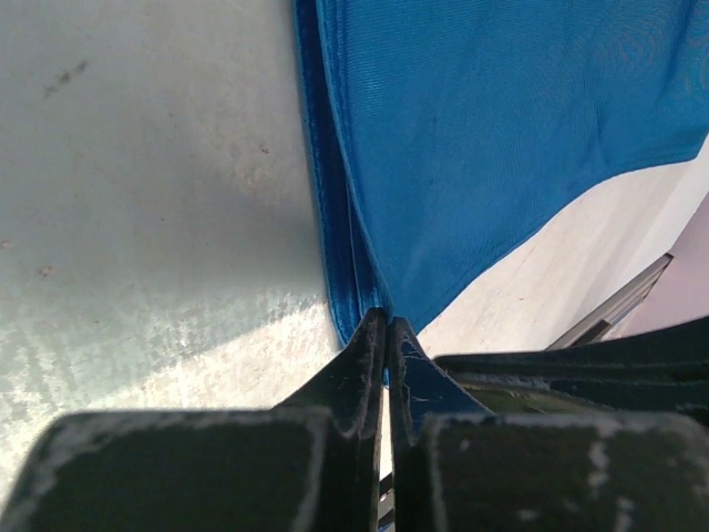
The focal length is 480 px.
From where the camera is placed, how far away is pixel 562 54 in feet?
0.518

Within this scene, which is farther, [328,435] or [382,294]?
[382,294]

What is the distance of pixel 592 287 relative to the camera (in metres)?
0.411

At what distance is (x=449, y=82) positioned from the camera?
128 millimetres

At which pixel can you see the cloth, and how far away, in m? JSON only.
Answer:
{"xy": [497, 111], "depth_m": 0.151}

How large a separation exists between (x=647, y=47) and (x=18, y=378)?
24.2 centimetres

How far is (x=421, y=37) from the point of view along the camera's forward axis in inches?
4.45

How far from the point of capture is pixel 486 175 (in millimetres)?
169

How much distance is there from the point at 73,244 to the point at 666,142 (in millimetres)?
280

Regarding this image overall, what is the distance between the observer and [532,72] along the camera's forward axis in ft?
0.500

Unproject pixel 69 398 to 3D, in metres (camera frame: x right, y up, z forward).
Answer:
(-0.061, -0.029, 0.107)

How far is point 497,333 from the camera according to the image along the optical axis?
29.3 cm

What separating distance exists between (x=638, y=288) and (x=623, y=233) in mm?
280

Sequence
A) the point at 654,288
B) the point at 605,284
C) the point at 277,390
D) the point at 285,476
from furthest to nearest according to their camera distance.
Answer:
the point at 654,288 > the point at 605,284 > the point at 277,390 > the point at 285,476

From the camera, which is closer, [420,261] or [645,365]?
[645,365]

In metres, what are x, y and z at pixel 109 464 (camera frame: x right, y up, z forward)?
(-0.016, -0.013, 0.033)

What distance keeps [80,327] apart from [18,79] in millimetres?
49

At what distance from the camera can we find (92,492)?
3.2cm
